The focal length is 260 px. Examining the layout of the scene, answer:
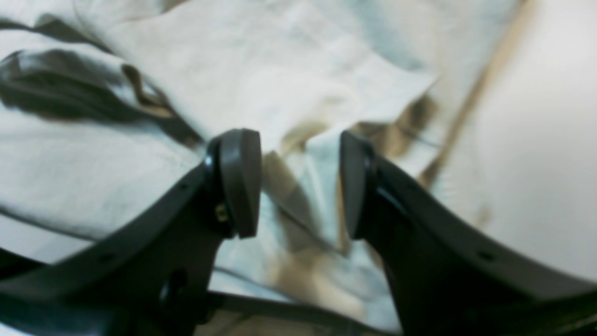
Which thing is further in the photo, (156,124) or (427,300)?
(156,124)

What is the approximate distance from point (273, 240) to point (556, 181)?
0.18 meters

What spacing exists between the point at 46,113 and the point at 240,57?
0.319ft

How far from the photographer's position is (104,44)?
0.378 feet

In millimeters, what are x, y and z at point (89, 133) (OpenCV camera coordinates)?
(-102, -17, 123)

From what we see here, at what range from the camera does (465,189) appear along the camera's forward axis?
0.16m

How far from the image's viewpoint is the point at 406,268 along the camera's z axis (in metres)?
0.07

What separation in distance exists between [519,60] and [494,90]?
26 mm

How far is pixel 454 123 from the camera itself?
0.15 metres

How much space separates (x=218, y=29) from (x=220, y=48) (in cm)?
1.2

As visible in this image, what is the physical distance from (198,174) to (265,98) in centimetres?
5.9

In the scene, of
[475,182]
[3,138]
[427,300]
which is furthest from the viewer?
[475,182]

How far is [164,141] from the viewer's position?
0.410ft

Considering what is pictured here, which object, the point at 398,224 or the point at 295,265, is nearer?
the point at 398,224

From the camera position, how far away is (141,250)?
0.186 ft

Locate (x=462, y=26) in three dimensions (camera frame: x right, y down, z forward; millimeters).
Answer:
(99, -85, 153)

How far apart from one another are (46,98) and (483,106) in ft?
0.78

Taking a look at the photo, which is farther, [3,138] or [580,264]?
[580,264]

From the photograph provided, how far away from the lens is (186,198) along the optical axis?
7.6 cm

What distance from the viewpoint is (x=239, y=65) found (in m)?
0.14

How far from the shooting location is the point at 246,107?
0.413 feet

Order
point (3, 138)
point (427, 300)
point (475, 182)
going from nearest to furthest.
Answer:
point (427, 300) → point (3, 138) → point (475, 182)

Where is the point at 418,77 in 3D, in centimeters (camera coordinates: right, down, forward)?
(6.7, -5.1, 14.2)
